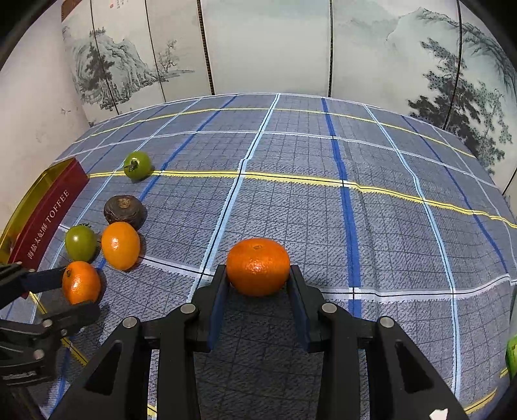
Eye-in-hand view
Consider the green fruit seen at x=137, y=163. Is the orange fruit seen at x=257, y=263 to its right or its left in the image?
A) right B) left
A) right
Is the green fruit seen at x=137, y=163 located up or down from the orange fruit seen at x=257, y=263, as seen in the picture?
A) down B) up
B) up
width of the orange fruit seen at x=257, y=263 more than 2.5 cm?
A) No B) Yes
B) Yes
State whether the orange fruit seen at x=257, y=263 lies to the right or left of the dark brown fruit seen at x=128, y=209 as seen in the image.
A) right B) left
A) right
The orange fruit seen at x=257, y=263 doesn't move, so does the green fruit seen at x=137, y=163 have to travel farther from the camera or closer to the camera to get to it?
A) closer B) farther
A) closer
